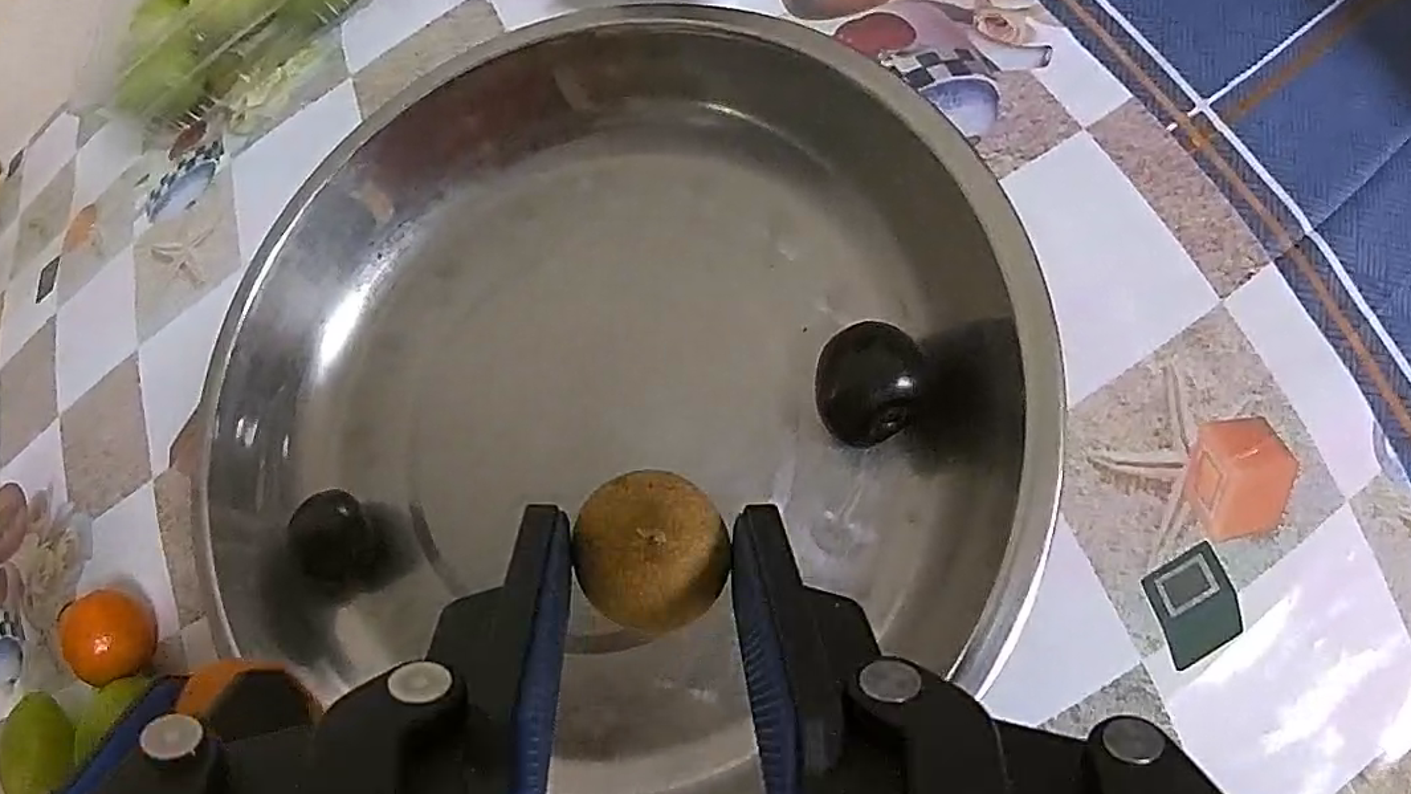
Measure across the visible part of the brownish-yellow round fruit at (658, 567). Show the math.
Physical size ~ 2.6 cm
Opposite edges: (614, 478), (685, 621)
Apparent size = sqrt((685 - 614)**2 + (621 - 478)**2) = 160 px
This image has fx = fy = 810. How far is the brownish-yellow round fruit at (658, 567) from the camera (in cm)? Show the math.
Distance = focal length * physical size / apparent size = 810 * 2.6 / 160 = 13.2 cm
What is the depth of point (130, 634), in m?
0.223
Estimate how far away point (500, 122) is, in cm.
24.5
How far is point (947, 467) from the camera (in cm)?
17.5
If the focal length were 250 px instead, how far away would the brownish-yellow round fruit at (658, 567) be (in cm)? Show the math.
Distance = focal length * physical size / apparent size = 250 * 2.6 / 160 = 4.1 cm
